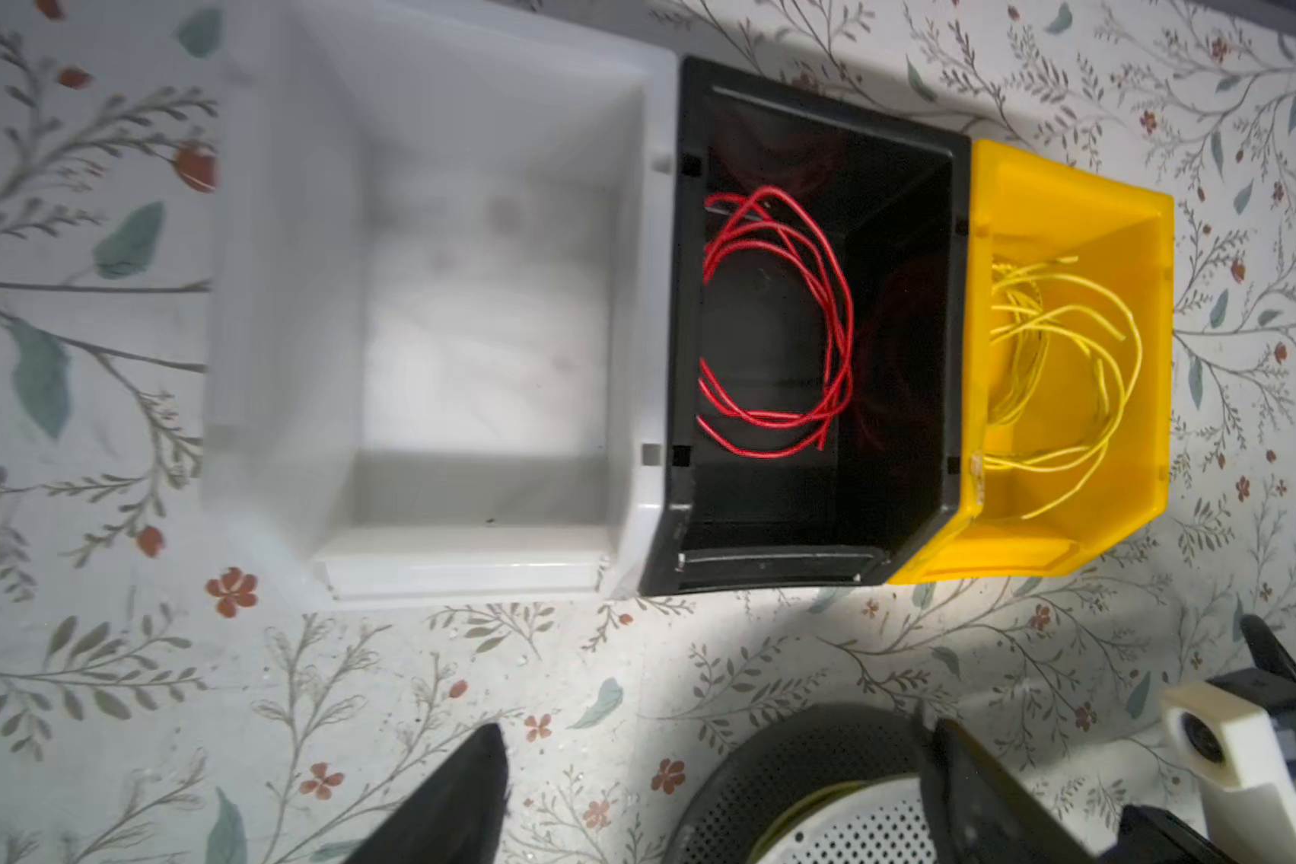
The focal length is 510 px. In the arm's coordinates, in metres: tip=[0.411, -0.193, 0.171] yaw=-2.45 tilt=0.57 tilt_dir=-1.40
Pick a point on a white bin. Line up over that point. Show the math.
White bin: at (300, 317)
Where the gripper would land: (619, 600)
Error right in the image ≈ -0.098 m
Error up in the image ≈ 0.092 m
Image right, in the arm's axes = (cos(yaw), sin(yaw)) = (cos(-2.45), sin(-2.45)) = (-0.770, -0.638)
Image up, in the arm's axes = (-sin(yaw), cos(yaw)) = (0.638, -0.770)
Move = error right × image right + error up × image up = -0.098 × (-0.770, -0.638) + 0.092 × (0.638, -0.770) = (0.134, -0.008) m
New position = tip + move = (0.411, -0.193) + (0.134, -0.008) = (0.545, -0.201) m
Distance to move = √(0.134² + (-0.008)²) = 0.134 m
Lined up already (within 0.02 m)? 0.134 ≥ 0.02, so no
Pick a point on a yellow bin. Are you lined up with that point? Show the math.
Yellow bin: at (1074, 199)
Where the gripper would land: (619, 600)
Error right in the image ≈ 0.196 m
Error up in the image ≈ 0.161 m
Image right, in the arm's axes = (cos(yaw), sin(yaw)) = (cos(-2.45), sin(-2.45)) = (-0.770, -0.638)
Image up, in the arm's axes = (-sin(yaw), cos(yaw)) = (0.638, -0.770)
Move = error right × image right + error up × image up = 0.196 × (-0.770, -0.638) + 0.161 × (0.638, -0.770) = (-0.048, -0.249) m
New position = tip + move = (0.411, -0.193) + (-0.048, -0.249) = (0.363, -0.442) m
Distance to move = √((-0.048)² + (-0.249)²) = 0.254 m
Lined up (within 0.02 m)? 0.254 ≥ 0.02, so no
